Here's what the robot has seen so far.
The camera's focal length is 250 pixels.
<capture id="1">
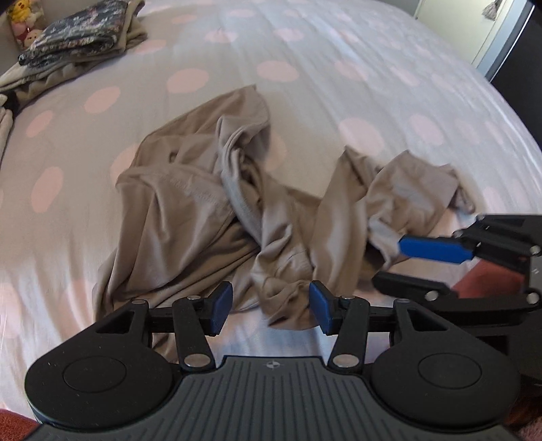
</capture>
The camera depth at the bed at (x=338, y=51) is 0.429 metres.
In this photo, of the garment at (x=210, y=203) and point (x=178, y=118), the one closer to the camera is the garment at (x=210, y=203).
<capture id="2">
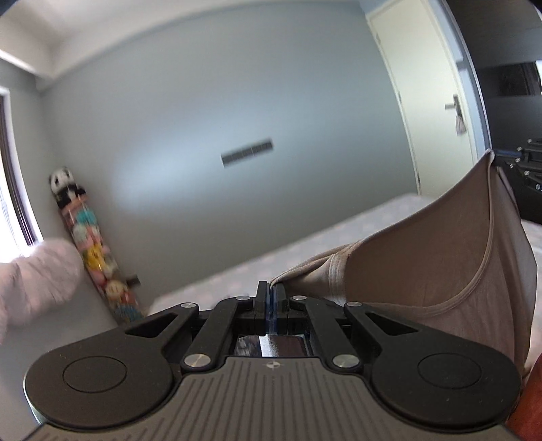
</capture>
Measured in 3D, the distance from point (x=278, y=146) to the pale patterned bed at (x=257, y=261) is 1.089 metres.
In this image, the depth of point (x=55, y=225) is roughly 1.317 metres.
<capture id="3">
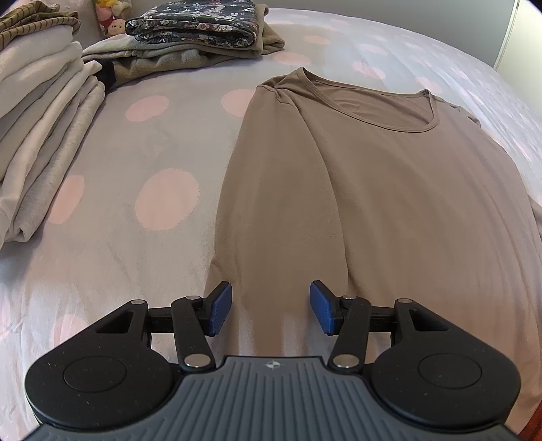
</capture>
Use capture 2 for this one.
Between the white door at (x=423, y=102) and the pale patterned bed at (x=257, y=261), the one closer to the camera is the pale patterned bed.
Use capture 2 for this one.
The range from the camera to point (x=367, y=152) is 2.179 metres.
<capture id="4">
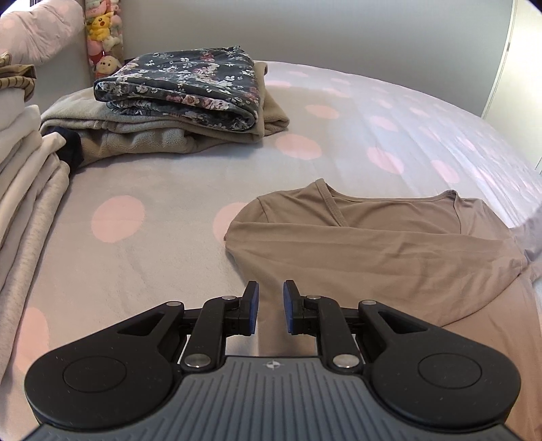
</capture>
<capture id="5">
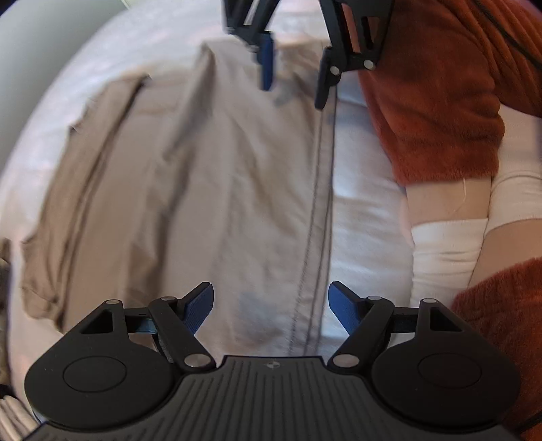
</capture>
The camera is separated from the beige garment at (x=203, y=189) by 0.218 metres.
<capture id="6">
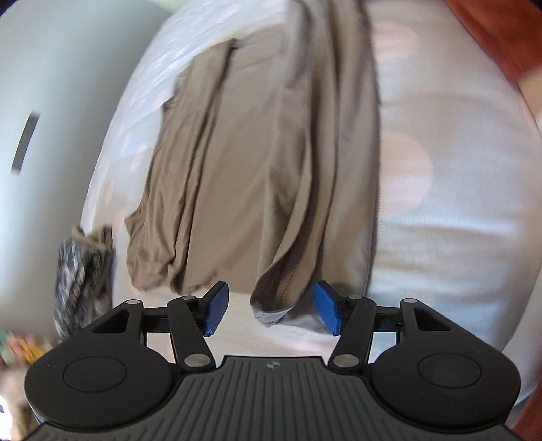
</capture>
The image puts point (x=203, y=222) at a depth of 0.274 metres.
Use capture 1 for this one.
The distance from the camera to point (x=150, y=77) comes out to 0.335 metres.
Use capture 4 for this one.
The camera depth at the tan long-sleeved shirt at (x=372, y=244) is 0.252 metres.
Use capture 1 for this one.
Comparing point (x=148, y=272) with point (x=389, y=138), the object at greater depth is point (x=389, y=138).
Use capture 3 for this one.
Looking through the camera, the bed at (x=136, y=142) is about 0.271 metres away.
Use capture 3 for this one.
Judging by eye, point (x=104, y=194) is 0.230 metres from the camera.
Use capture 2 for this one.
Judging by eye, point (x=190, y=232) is 1.963 metres from the camera.
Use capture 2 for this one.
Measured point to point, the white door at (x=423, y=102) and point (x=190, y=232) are 2.412 metres apart.
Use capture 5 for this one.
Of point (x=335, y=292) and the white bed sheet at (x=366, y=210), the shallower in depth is point (x=335, y=292).
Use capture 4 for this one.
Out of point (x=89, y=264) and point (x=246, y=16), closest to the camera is point (x=89, y=264).
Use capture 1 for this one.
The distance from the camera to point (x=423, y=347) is 0.058 metres.
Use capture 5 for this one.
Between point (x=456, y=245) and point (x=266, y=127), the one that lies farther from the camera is point (x=266, y=127).
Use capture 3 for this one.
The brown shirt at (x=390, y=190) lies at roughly 0.234 metres from the camera.
